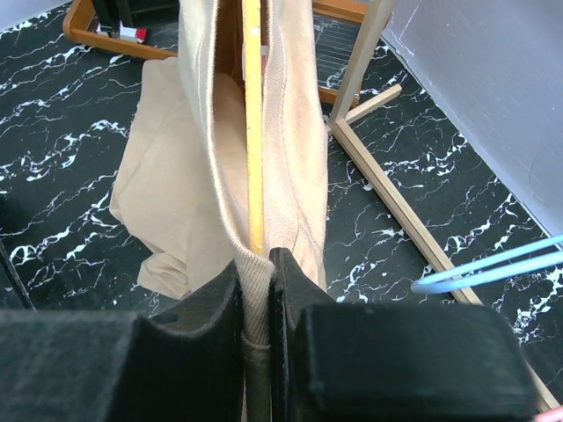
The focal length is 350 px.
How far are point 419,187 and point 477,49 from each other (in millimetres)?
217

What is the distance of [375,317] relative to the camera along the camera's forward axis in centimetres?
3.3

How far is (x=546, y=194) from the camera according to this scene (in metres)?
0.530

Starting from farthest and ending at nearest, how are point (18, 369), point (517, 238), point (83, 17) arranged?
point (83, 17), point (517, 238), point (18, 369)

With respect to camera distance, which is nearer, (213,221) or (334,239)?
(213,221)

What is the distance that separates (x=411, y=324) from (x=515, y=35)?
1.867 feet

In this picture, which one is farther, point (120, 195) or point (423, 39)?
point (423, 39)

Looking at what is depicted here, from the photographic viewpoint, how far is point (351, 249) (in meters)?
0.523

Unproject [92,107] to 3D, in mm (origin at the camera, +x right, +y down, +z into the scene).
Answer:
(-309, -174, 560)

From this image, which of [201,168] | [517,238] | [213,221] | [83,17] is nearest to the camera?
[213,221]

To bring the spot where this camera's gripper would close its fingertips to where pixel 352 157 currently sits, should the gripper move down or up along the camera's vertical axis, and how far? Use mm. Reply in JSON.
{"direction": "up", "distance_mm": 107}

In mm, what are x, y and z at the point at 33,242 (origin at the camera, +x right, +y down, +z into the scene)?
(-364, 41, 502)

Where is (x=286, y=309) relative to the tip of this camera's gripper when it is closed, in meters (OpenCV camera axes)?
(0.009, 0.006, -0.067)

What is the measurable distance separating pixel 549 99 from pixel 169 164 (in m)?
0.532

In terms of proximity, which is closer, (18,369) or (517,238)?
(18,369)

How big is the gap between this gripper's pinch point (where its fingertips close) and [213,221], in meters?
0.328

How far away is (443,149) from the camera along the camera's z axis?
57.3cm

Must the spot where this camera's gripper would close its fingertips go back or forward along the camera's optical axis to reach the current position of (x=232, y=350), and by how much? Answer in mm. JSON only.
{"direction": "back", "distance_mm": 63}

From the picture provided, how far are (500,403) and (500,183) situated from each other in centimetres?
63.7

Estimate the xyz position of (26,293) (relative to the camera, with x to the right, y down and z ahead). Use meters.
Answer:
(-0.361, 0.112, 0.484)

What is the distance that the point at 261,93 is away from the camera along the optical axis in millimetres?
114

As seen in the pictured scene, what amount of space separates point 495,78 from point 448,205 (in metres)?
0.197

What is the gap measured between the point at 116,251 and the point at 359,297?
0.361m

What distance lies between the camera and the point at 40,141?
0.541 m

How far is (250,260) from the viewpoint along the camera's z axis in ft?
0.349

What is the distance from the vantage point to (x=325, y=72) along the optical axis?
59.8 cm

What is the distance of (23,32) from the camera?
58.9 centimetres
